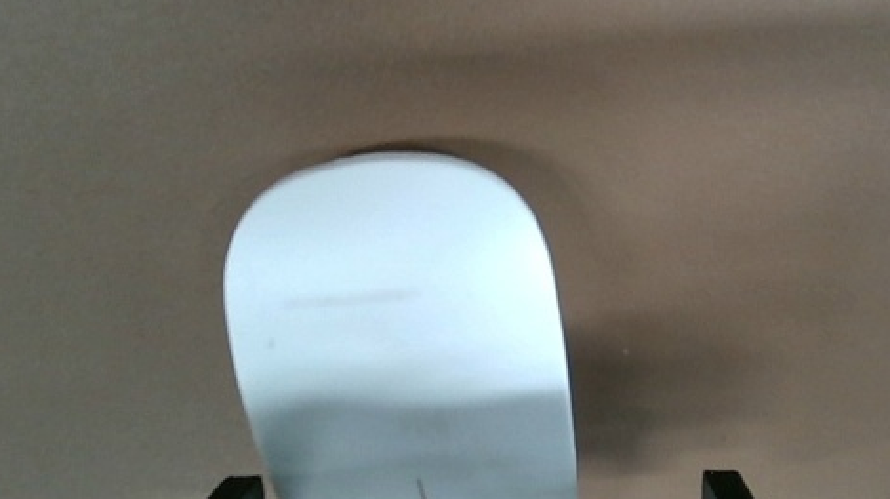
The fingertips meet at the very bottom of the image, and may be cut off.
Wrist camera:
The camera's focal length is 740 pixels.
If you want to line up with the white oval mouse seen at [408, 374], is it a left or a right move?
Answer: Left.
